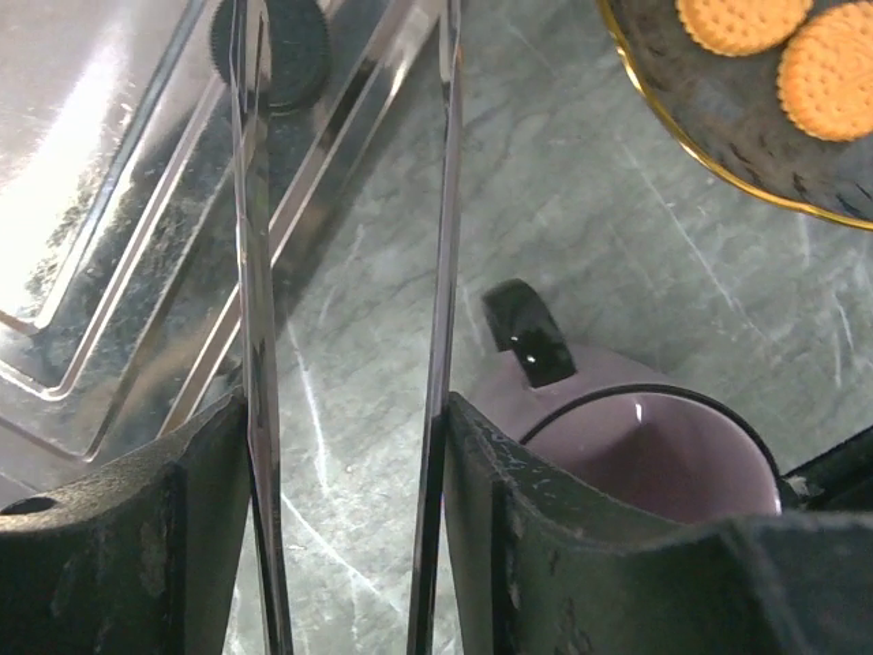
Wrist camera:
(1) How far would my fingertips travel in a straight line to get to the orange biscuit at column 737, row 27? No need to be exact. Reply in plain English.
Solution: Looks like 204 mm.
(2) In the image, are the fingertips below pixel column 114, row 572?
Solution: No.
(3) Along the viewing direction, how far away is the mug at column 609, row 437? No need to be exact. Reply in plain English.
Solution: 237 mm.
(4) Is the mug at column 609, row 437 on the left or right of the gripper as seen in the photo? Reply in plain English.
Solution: I'm going with right.
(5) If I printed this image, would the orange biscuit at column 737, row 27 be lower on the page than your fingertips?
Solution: No.
